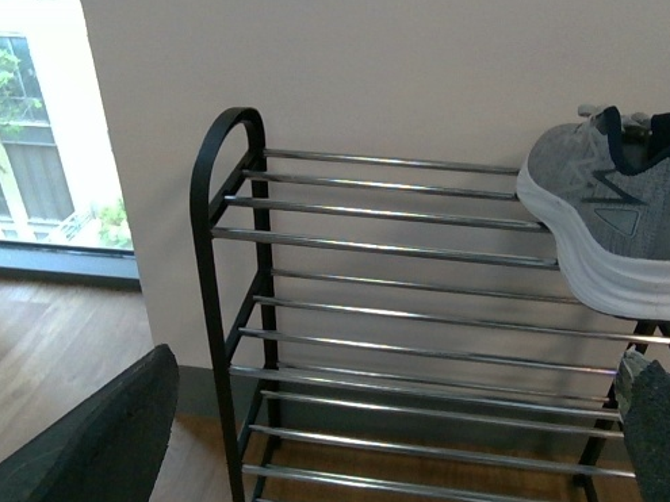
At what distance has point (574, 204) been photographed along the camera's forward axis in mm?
381

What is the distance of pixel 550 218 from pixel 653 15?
0.247m

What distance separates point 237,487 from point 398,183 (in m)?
0.399

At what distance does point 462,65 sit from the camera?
1.781 ft

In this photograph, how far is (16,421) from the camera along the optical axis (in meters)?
0.911

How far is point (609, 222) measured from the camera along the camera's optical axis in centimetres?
34.2

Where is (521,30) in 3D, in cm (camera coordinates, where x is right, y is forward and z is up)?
(18.1, 51.8, 21.4)

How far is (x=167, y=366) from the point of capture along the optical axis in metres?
0.097

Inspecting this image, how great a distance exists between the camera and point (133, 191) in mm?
676

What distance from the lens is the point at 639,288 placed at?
329mm

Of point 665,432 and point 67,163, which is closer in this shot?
point 665,432

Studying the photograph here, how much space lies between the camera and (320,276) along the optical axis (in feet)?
2.195

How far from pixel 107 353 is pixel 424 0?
0.878 m

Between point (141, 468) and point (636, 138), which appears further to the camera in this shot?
point (636, 138)

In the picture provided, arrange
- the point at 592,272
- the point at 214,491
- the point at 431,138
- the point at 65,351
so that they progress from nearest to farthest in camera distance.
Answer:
the point at 592,272 < the point at 431,138 < the point at 214,491 < the point at 65,351

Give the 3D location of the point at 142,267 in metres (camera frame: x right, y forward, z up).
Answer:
(-0.262, 0.738, -0.022)

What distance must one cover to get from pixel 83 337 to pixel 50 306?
153mm

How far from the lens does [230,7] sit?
54.2 cm

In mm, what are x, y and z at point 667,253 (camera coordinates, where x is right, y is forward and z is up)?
(201, 320, -2)

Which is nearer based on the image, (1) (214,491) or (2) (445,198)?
(2) (445,198)

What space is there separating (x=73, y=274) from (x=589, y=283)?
119.6cm

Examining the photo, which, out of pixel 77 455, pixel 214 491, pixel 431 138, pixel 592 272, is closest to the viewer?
pixel 77 455

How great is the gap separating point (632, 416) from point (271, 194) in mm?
558
